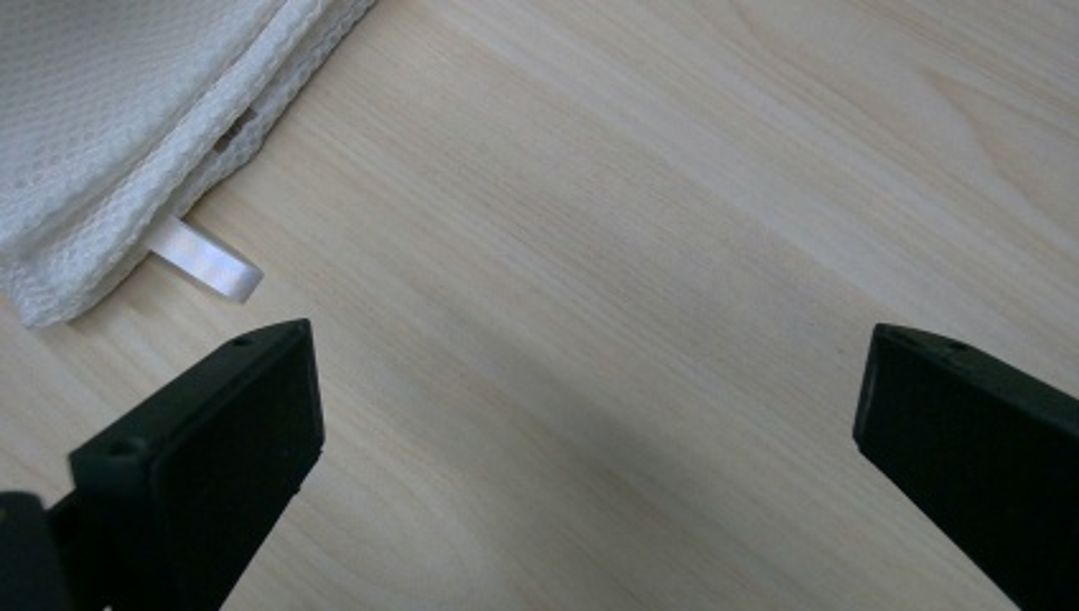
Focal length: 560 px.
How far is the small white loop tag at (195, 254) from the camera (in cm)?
16.8
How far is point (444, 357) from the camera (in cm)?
15.3
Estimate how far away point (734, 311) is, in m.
0.152
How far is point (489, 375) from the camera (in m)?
0.151
